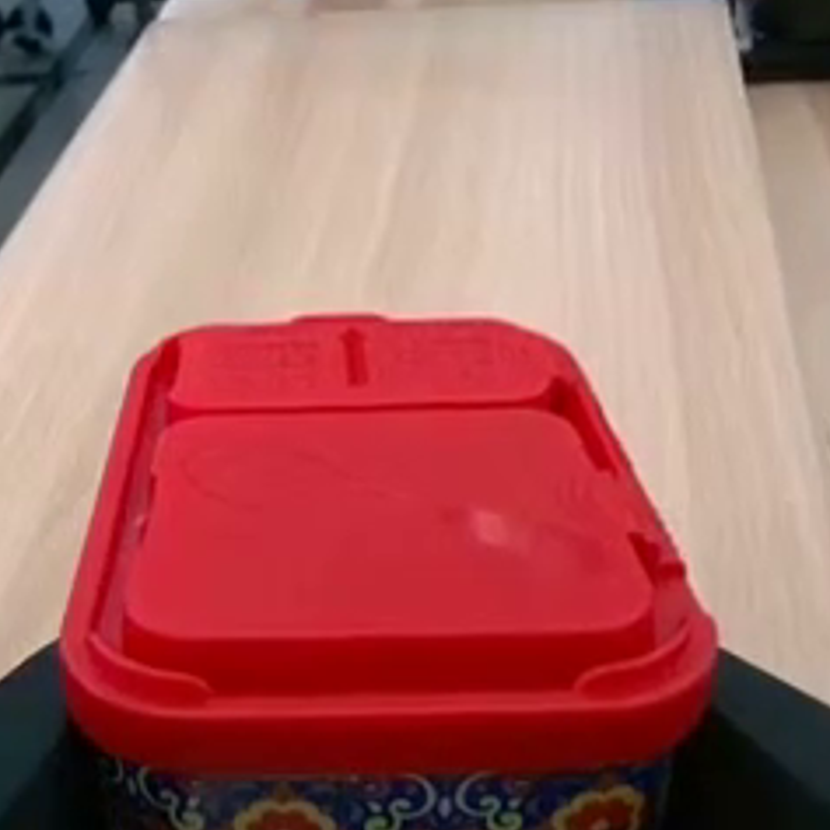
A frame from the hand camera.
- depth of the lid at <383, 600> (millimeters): 79
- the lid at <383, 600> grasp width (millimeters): 44
